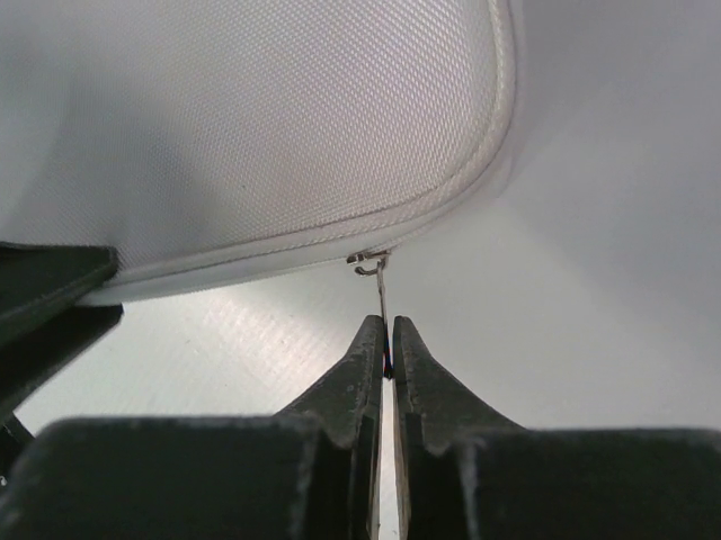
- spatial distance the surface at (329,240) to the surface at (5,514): 4.7 in
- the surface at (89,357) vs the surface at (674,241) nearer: the surface at (674,241)
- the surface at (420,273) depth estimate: 9.1 in
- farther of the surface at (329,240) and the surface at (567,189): the surface at (567,189)
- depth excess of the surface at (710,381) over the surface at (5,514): 6.2 in
